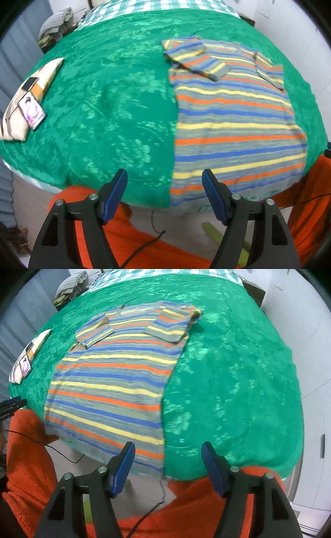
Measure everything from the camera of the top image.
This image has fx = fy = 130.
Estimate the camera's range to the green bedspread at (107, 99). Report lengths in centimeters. It's about 26.3 centimeters away.
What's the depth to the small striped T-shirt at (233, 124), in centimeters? 21.7 centimeters, roughly.
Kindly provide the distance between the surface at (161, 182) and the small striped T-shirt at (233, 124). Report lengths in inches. Estimated: 6.8 inches.
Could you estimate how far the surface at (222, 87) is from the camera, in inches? Depth: 9.7 inches.
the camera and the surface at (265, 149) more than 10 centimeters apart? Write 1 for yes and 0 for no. 1
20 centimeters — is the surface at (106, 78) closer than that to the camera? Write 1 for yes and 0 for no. 0
